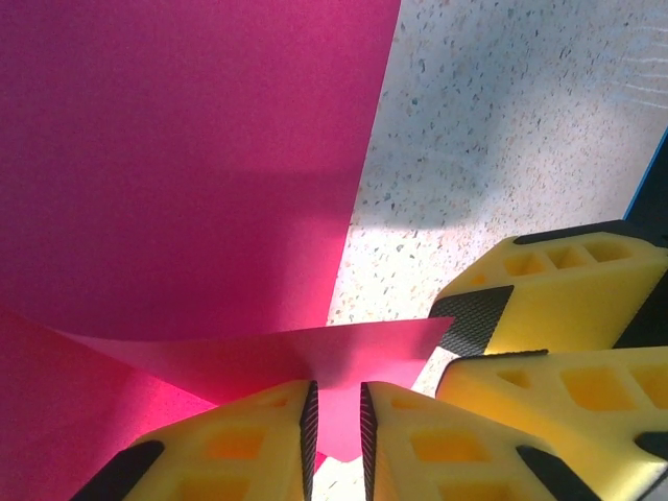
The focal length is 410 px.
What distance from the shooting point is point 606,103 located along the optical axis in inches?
10.75

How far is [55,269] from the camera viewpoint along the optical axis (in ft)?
0.247

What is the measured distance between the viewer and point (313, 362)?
0.088 meters

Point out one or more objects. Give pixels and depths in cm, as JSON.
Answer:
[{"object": "paper", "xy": [261, 360], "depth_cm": 8.1}]

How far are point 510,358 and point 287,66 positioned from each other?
8.2 cm

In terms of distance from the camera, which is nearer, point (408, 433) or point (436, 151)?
point (408, 433)

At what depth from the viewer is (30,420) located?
83mm

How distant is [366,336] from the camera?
0.294ft

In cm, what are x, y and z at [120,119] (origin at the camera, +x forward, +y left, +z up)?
(7.3, 3.9, 2.4)

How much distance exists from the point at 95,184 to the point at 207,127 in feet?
0.080

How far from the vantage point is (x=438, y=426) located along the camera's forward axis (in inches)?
2.72

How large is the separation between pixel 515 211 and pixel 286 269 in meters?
0.163

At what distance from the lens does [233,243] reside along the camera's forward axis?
10.2 cm

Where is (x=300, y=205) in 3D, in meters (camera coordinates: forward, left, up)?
(0.112, 0.009, 0.012)

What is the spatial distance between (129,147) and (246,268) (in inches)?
1.69

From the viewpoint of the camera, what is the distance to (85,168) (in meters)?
0.072

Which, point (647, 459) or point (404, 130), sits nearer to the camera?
point (647, 459)

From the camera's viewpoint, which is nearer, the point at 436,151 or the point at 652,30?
the point at 436,151
